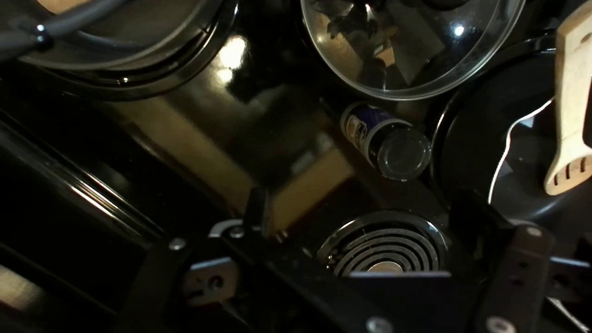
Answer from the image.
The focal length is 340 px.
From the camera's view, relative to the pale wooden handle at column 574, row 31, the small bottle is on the left.
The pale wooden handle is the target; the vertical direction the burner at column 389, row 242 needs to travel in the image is up.
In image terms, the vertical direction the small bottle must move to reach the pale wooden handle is up.
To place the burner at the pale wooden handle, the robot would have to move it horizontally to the right in the image.
